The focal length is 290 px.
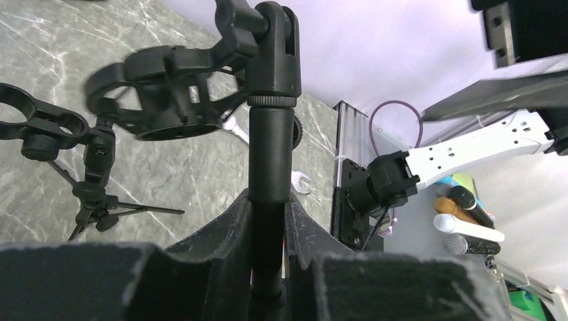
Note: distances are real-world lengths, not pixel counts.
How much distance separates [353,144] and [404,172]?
0.764ft

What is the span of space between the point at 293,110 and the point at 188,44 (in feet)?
1.769

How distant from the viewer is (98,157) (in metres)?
0.215

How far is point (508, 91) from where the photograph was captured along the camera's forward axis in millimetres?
148

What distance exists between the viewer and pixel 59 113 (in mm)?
188

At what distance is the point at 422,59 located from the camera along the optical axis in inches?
25.13

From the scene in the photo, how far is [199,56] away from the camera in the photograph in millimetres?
122

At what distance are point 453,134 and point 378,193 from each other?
0.408 meters

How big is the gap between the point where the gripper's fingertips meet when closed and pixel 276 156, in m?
0.038

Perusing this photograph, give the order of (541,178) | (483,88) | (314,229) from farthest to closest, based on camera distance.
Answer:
(541,178) → (483,88) → (314,229)

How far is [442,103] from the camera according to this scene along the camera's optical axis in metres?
0.168

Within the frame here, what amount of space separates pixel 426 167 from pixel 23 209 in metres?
0.543

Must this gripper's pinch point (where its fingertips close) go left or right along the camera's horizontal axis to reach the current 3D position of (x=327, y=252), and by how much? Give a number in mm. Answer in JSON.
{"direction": "right", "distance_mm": 18}

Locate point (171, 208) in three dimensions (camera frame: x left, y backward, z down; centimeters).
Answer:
(15.6, -40.3, 6.4)

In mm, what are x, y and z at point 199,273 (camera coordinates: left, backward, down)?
(13, -45, 18)

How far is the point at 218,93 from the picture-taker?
54.8 centimetres

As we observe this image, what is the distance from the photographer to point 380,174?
49.9 centimetres

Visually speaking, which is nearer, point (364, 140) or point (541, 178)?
point (364, 140)

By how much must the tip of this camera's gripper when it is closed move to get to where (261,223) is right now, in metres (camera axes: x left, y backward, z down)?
(0.003, 0.028, 0.008)

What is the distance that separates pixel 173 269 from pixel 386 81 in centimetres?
74.2

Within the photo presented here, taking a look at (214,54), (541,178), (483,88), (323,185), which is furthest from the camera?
(541,178)

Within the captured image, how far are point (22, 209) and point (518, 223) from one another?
5.850ft

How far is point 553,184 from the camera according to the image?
44.42 inches

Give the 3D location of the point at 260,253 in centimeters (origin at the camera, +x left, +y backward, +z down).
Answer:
(1.0, -12.4, 3.9)

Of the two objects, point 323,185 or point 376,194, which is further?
point 323,185

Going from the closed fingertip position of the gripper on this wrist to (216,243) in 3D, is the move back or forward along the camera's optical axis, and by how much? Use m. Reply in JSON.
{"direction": "back", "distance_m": 0.069}

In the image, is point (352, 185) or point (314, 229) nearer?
point (314, 229)
